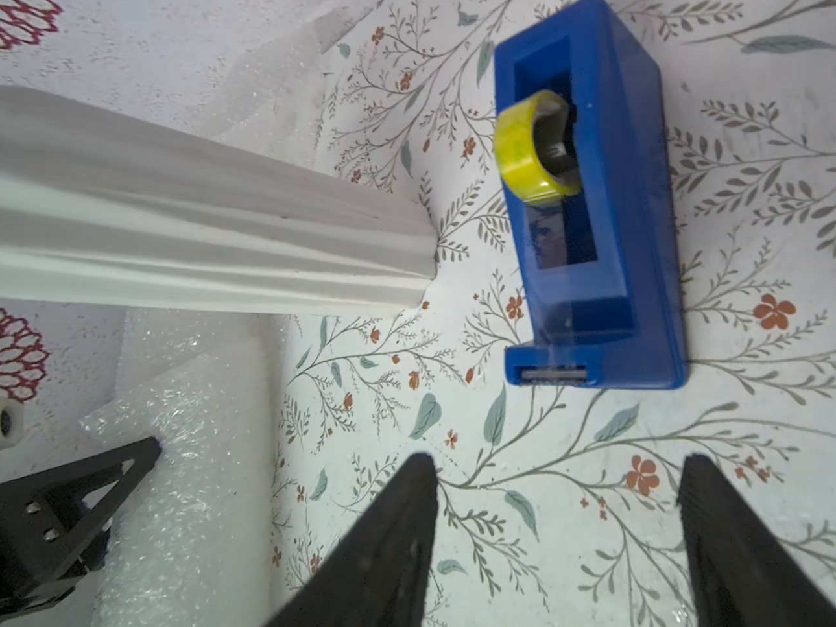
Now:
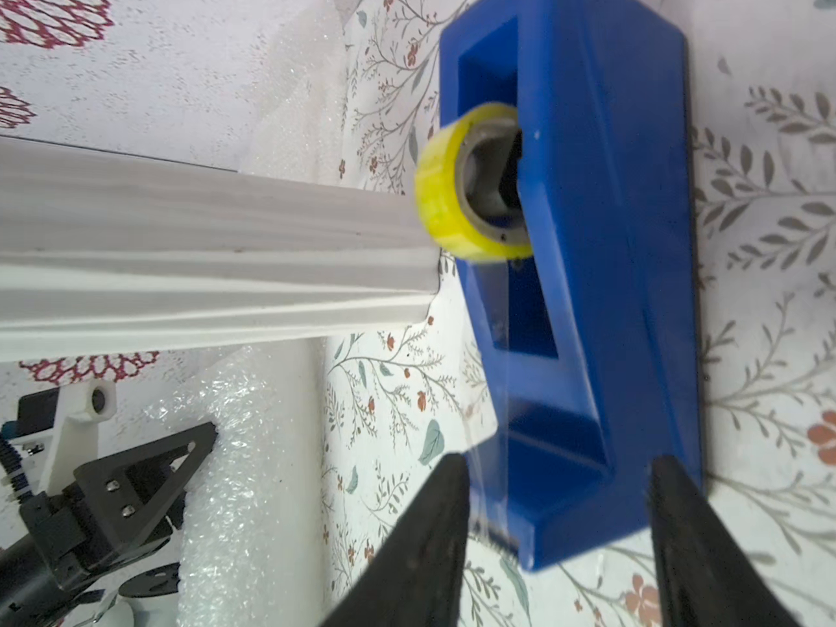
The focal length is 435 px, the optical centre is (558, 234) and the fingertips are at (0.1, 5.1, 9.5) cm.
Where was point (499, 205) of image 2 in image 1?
[560, 154]
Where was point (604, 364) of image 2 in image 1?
[630, 259]
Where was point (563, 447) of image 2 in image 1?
[596, 330]
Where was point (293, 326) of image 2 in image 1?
[314, 295]
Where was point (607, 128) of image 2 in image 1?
[627, 110]
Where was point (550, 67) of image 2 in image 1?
[599, 65]
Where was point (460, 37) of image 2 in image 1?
[518, 48]
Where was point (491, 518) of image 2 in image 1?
[559, 359]
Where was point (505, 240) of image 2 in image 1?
[560, 183]
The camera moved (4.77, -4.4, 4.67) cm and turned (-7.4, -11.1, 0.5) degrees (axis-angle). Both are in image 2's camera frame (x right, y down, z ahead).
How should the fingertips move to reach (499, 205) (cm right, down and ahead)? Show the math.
Same point in image 1: (560, 154)
Lens distortion: small
Without the rotation = (560, 154) rotated by (7.4, 11.1, -0.5) degrees = (646, 91)
Disparity in x = 646 - 499 = 147 px
Pixels from centre = 646 - 558 = 88 px
Depth = (focal length · move right - pixels from centre · move ahead) / disparity = (435 · 4.77 - 88 · 4.67) / 147 = (2074.95 - 410.96) / 147 = 1663.99 / 147 = 11.3 cm
Right of the camera = (x - centre x) · depth / focal length = (499 - 558) · 11.3 / 435 = -1.5 cm
Down from the camera = (y - centre y) · depth / focal length = (205 - 234) · 11.3 / 435 = -0.8 cm
Offset = (right, down, depth) - fingertips = (-1.5, -0.8, 11.3) - (0.1, 5.1, 9.5) = (-1.6, -5.9, 1.8) cm
Between the fingers? no
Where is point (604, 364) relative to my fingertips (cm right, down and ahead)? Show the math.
Same point in image 1: (630, 259)
Lens distortion: small
Without the rotation = (630, 259) rotated by (7.4, 11.1, -0.5) degrees = (721, 201)
Disparity in y = 201 - 364 = -163 px
Pixels from centre = 201 - 234 = -33 px
Depth = (focal length · move down - pixels from centre · move ahead) / disparity = (435 · (-4.4) - (-33) · 4.67) / (-163) = (-1914 - (-154.11)) / (-163) = -1759.89 / (-163) = 10.8 cm
Right of the camera ≈ 1.1 cm
Down from the camera ≈ 3.0 cm
Offset = (right, down, depth) - fingertips = (1.1, 3.0, 10.8) - (0.1, 5.1, 9.5) = (1.0, -2.1, 1.3) cm
Between the fingers? no
